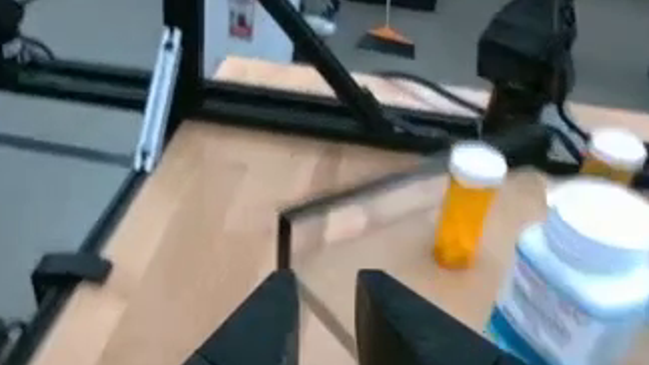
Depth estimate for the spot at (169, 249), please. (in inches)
21.5 in
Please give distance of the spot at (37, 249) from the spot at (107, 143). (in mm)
569 mm
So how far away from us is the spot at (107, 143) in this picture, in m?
2.187 m
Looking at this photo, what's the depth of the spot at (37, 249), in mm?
1719 mm
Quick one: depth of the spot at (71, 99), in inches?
29.0 in
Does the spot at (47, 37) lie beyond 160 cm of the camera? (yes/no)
yes
